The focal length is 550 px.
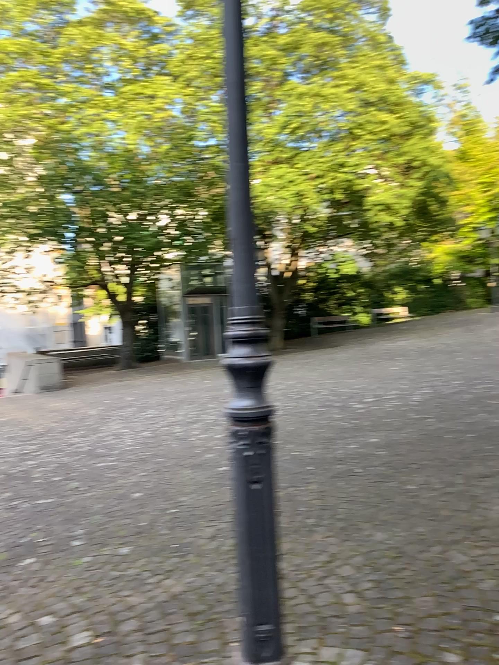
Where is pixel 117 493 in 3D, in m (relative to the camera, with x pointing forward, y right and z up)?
(4.48, -1.07, -1.37)

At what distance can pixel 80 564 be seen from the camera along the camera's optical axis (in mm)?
3297

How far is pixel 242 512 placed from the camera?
12.7 ft

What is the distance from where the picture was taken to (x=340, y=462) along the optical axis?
464 centimetres

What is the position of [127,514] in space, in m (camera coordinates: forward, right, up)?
(4.00, -0.88, -1.37)

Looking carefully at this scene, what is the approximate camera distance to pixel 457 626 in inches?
88.6

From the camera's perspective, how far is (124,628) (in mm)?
2549

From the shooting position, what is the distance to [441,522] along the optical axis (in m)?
3.30

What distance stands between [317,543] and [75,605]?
1.35 m

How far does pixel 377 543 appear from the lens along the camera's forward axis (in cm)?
312

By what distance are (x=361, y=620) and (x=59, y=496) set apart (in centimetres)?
296

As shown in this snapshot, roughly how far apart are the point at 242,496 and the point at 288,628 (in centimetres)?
192

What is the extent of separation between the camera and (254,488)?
14.5 feet

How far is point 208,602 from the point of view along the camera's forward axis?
104 inches

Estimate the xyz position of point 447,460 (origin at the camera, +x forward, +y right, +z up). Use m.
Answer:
(4.37, 1.57, -1.07)
